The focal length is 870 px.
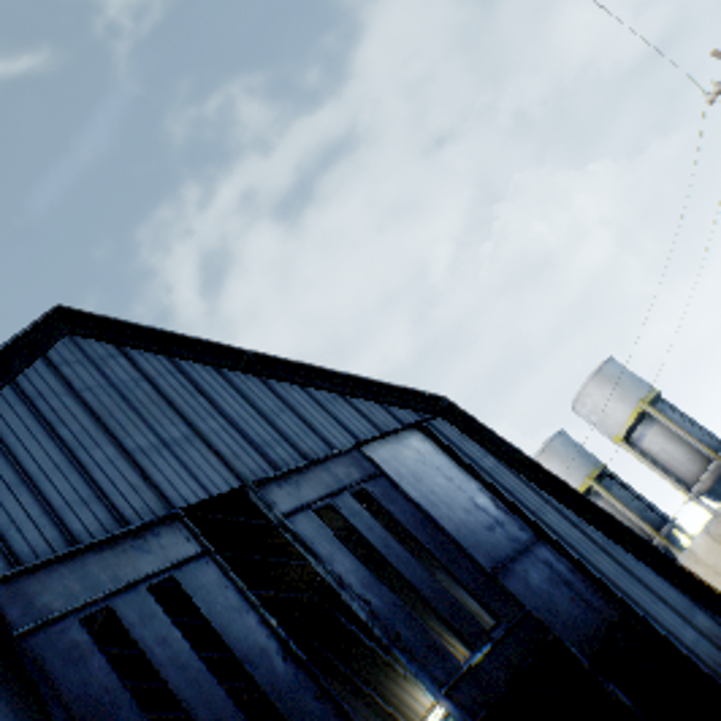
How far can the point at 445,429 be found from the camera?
28.2 metres

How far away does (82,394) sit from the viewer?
1964 centimetres

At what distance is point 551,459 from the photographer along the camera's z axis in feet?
188

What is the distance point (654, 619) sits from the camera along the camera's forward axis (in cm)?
2547

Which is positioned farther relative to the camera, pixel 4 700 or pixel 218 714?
pixel 218 714

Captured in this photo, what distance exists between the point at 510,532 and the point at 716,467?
105 ft

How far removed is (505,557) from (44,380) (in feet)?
40.1

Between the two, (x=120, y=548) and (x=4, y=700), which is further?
(x=120, y=548)

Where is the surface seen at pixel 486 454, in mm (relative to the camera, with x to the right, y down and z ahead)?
(3604, 2515, 28292)

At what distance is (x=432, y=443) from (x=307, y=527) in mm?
7670

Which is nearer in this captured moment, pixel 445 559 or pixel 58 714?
pixel 58 714

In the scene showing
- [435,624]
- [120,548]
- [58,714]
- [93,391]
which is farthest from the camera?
[435,624]

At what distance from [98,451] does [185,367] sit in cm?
488

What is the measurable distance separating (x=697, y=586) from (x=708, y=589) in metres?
0.28

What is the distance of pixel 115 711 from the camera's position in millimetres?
13923

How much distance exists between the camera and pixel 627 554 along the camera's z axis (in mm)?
27781

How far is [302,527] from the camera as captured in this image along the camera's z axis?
785 inches

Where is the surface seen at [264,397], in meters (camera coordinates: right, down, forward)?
(-2.71, 0.81, 23.87)

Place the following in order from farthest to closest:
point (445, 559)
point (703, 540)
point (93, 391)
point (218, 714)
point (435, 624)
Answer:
point (703, 540)
point (435, 624)
point (445, 559)
point (93, 391)
point (218, 714)

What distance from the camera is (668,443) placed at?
5391 centimetres

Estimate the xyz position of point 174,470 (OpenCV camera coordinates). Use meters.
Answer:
(-4.11, 2.21, 19.34)

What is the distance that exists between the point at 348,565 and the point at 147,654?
570 cm

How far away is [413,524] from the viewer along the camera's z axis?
22.5 meters
